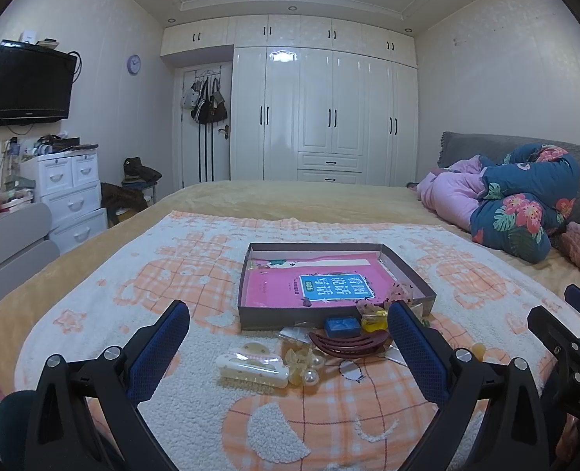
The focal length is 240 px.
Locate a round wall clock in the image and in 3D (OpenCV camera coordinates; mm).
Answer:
(133, 63), at (-1630, -1811, 1640)

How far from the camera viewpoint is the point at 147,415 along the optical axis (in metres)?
0.153

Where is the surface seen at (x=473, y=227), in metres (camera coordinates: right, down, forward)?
(0.668, -0.029, 0.692)

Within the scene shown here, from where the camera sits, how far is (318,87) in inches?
95.47

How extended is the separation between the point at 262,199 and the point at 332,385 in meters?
0.978

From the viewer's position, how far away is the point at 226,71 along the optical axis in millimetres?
2669

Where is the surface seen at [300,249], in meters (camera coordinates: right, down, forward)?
(0.023, 0.029, 0.511)

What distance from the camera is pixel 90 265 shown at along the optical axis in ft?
1.337

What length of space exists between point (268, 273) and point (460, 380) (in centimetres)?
41.5

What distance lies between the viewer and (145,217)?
0.773 m

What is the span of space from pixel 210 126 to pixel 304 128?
4.397ft

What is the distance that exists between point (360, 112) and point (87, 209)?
2862mm

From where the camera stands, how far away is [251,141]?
2617 millimetres

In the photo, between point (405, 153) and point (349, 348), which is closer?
point (349, 348)

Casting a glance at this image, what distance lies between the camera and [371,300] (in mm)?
376

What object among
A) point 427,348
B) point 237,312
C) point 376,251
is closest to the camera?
point 427,348

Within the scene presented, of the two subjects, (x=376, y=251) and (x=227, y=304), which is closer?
(x=227, y=304)

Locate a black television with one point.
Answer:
(27, 88)

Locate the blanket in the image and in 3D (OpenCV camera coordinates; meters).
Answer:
(326, 418), at (0.035, 0.171, 0.176)

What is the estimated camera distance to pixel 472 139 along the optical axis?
1515 mm
